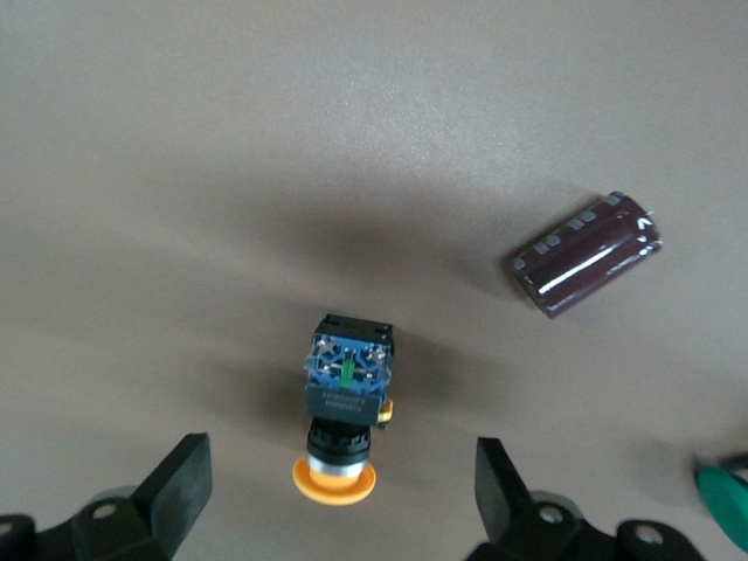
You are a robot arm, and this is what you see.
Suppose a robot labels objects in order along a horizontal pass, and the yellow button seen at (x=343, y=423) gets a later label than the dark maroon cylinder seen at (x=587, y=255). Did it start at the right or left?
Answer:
right
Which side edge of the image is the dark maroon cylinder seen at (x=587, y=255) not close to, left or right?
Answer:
left
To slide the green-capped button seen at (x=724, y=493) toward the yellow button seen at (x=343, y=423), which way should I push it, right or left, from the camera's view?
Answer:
left
